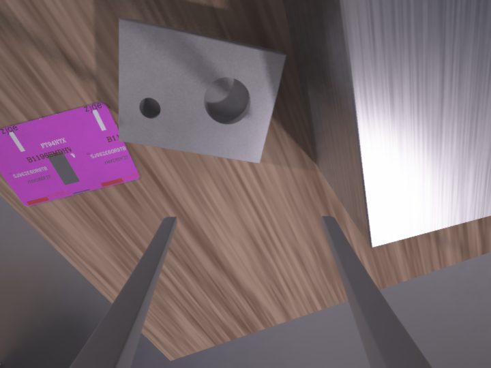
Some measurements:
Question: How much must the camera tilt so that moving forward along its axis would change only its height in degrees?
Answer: roughly 29°

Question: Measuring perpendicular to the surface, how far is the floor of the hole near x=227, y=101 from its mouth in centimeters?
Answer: roughly 1.5 centimeters

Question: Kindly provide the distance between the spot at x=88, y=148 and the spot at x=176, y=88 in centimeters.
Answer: roughly 8.3 centimeters

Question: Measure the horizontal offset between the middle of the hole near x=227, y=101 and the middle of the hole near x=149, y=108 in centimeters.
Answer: roughly 4.0 centimeters

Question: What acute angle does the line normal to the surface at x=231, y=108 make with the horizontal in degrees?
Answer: roughly 90°

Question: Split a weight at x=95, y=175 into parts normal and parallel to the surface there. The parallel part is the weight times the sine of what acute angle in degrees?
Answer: roughly 0°

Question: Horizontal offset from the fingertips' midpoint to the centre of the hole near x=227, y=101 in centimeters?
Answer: roughly 3.9 centimeters

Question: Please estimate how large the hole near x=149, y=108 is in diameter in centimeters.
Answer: roughly 1.1 centimeters

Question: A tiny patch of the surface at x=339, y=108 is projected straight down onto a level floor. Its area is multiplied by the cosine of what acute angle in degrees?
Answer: roughly 90°

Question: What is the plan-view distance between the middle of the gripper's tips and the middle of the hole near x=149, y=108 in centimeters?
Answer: roughly 5.9 centimeters

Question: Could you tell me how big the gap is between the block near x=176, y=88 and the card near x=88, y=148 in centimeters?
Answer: roughly 1.0 centimeters

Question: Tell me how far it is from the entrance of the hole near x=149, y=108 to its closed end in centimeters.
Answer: roughly 1.5 centimeters

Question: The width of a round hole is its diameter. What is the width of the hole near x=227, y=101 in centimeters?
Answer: roughly 2.4 centimeters

